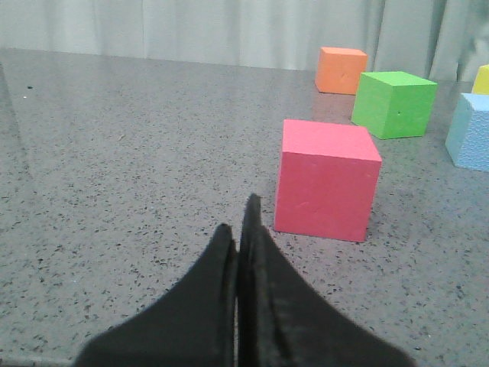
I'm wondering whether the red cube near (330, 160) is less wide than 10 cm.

Yes

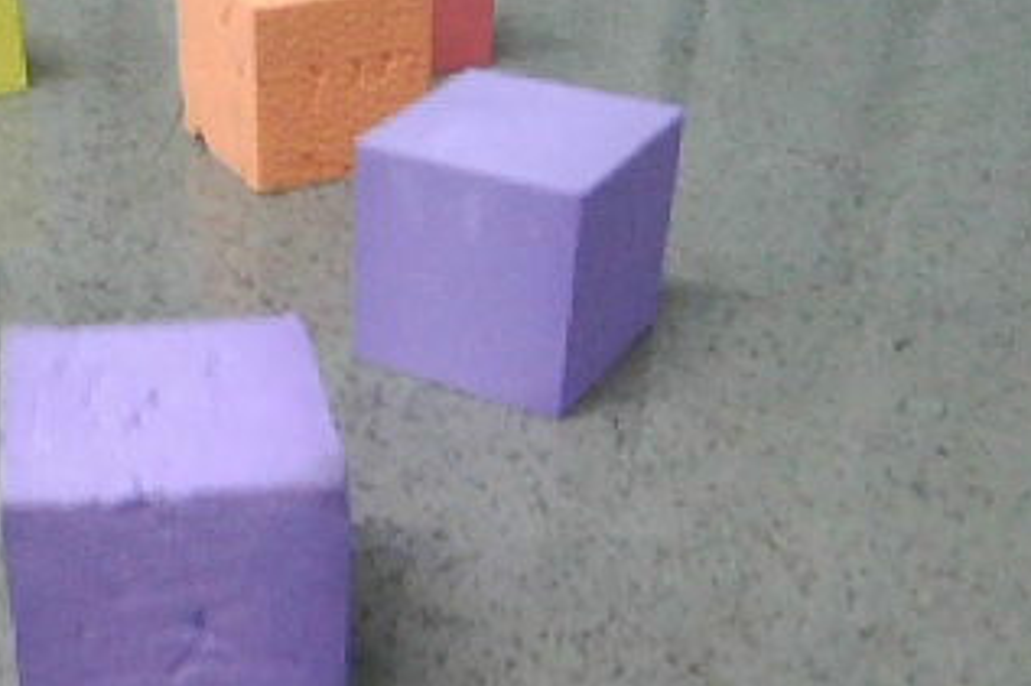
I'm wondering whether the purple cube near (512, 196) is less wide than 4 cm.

No

